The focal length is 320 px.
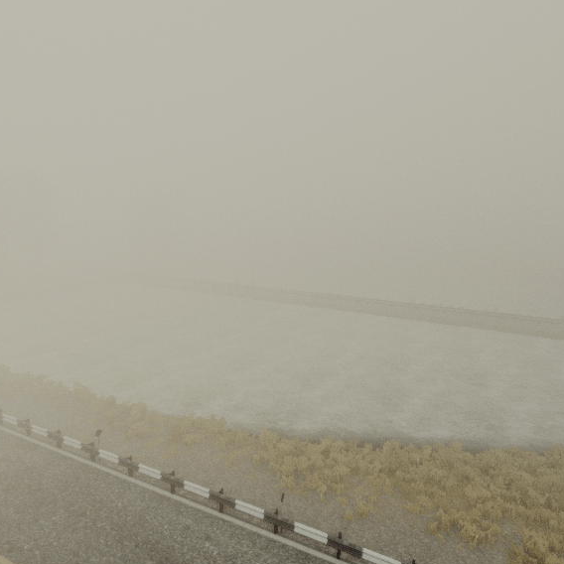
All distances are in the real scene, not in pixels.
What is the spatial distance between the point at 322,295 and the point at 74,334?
27.9 metres

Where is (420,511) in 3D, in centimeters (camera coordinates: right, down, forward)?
(481, 795, 1126)

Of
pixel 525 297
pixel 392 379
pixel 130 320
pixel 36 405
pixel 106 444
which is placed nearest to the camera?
pixel 106 444

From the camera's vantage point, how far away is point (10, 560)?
940 cm

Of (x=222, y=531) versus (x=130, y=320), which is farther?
(x=130, y=320)

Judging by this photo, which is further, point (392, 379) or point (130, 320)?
point (130, 320)

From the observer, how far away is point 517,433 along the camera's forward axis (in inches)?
636

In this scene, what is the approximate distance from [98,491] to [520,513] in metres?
14.8

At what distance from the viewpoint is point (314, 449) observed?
13982 mm

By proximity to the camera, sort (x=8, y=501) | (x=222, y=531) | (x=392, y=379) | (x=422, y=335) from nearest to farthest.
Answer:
(x=222, y=531) < (x=8, y=501) < (x=392, y=379) < (x=422, y=335)

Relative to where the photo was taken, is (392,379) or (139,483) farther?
(392,379)

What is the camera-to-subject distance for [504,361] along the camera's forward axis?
82.2 feet

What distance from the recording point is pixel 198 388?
20.4 m

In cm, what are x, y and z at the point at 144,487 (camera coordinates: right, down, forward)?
(-501, 748, 1207)

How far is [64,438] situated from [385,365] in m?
19.8

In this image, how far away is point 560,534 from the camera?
34.1 ft

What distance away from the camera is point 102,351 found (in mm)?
26054

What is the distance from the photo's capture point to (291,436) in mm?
15593
